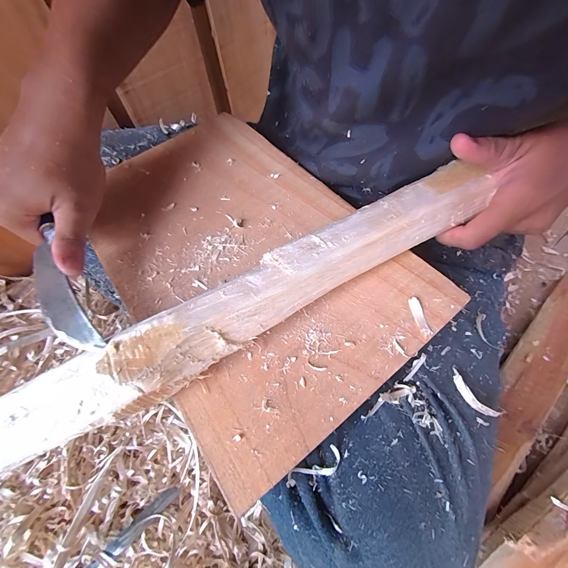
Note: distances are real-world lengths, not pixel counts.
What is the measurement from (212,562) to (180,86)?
24.02 inches

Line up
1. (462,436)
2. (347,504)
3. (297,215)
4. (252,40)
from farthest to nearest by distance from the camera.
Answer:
1. (252,40)
2. (297,215)
3. (462,436)
4. (347,504)

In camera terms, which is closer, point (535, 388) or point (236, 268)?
point (236, 268)

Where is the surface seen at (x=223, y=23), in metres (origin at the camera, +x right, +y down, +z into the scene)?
(-0.085, -0.364, 0.402)

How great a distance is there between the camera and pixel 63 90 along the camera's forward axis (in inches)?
7.85

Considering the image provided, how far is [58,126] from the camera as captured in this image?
19.9 cm

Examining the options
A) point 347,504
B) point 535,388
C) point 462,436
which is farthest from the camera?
point 535,388

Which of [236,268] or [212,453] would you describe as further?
[236,268]

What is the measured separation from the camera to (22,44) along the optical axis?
290mm

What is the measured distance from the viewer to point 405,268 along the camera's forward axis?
0.22 metres

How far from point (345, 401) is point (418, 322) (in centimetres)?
7.4

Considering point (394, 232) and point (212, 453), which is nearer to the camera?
point (212, 453)

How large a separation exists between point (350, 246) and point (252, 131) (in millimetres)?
200

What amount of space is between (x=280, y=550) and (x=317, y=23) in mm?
501

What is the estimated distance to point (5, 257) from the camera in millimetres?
426

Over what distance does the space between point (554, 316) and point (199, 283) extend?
1.508 feet

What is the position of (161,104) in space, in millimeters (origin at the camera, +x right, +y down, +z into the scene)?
(-178, -262, 418)

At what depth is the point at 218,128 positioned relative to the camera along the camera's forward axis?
32.0 cm

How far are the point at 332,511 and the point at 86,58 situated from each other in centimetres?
34.0

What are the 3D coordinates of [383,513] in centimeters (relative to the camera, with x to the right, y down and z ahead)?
(5.4, 12.5, 15.7)

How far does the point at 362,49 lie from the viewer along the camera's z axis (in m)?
0.20

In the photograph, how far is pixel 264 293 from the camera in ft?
0.60

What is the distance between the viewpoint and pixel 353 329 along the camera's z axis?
200 mm
